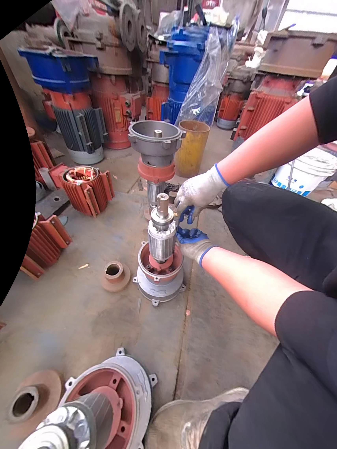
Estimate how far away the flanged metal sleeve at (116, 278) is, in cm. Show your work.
Endpoints: (116, 261), (116, 292)
Real size ≈ 12.6 cm
Size in pixels = 292 - 261 = 31 px
Focal length ≈ 160 px
Depth = focal length * real size / size in pixels = 160 * 12.6 / 31 = 65.0 cm
